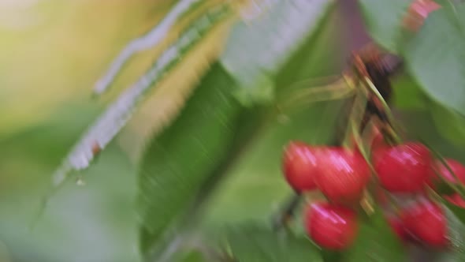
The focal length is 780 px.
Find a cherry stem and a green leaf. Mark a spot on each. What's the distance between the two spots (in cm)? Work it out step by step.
Cherry stem: at (386, 110), depth ≈ 27.2 cm
Green leaf: at (186, 154), depth ≈ 27.1 cm
Offset in the image plane ≈ 7.2 cm
Depth offset = 27.2 - 27.1 = 0.1 cm
Straight-line distance = √(offset in the image plane² + depth offset²) = √(7.2² + 0.1²) = 7.2 cm
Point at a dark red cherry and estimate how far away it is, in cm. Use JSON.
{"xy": [403, 166], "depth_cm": 27.0}
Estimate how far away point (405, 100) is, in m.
0.36
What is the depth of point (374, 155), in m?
0.29
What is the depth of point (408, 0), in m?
0.24
